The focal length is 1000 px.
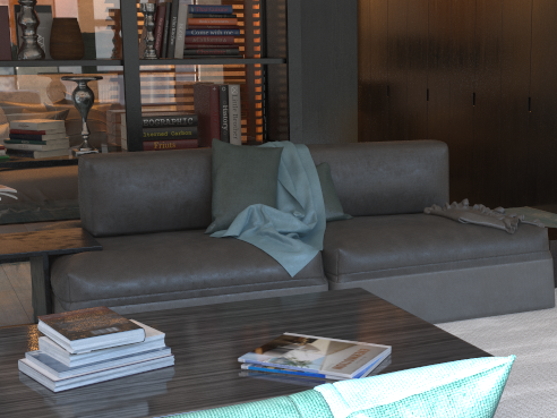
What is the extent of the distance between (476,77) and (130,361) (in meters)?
5.43

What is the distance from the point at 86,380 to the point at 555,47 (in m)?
4.87

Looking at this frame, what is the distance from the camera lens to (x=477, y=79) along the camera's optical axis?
7448mm

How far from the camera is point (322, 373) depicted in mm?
2457

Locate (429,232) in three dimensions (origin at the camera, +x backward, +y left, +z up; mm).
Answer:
(-4057, -616, -97)

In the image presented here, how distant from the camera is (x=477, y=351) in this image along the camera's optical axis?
8.67ft

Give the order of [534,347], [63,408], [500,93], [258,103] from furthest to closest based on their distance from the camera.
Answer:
1. [500,93]
2. [258,103]
3. [534,347]
4. [63,408]

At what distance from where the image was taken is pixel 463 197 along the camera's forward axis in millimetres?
7753

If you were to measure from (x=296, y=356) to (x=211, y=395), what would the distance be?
0.97 feet

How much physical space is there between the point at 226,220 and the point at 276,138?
7.51 ft

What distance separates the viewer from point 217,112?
19.4 ft

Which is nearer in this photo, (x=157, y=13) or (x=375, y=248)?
(x=375, y=248)

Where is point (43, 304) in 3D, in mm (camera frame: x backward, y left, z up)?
(-3846, 877, -359)

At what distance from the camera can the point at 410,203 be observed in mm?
4531

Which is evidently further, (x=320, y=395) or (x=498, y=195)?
(x=498, y=195)

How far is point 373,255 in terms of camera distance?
3.90 metres

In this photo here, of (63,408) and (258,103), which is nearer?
(63,408)

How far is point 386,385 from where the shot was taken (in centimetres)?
96

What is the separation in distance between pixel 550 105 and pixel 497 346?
10.8ft

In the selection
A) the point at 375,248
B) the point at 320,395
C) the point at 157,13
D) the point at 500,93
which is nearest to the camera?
the point at 320,395

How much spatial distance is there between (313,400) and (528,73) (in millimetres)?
6188

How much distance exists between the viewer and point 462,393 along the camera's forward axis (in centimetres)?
94

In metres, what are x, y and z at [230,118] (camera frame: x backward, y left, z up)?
(-5.95, 0.28, 0.53)
